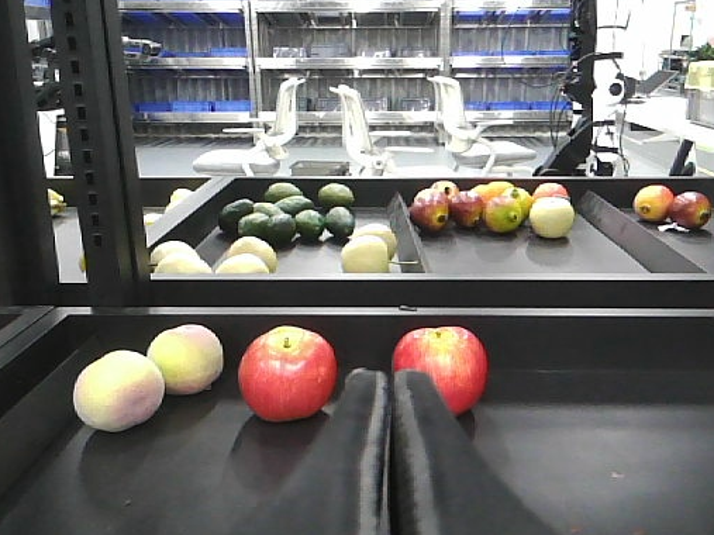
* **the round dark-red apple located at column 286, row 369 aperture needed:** 3.8 inches
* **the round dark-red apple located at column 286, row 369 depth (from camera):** 26.4 inches
